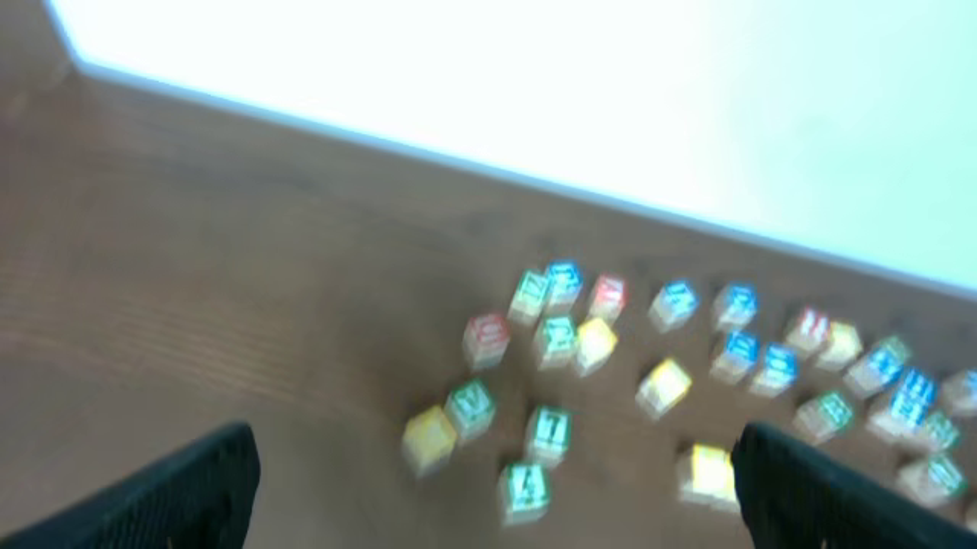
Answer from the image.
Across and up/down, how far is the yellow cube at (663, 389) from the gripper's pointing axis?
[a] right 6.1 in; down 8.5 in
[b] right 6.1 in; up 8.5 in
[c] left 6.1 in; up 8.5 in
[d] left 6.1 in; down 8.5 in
a
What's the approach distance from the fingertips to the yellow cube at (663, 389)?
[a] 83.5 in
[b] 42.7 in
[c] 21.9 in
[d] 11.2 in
d
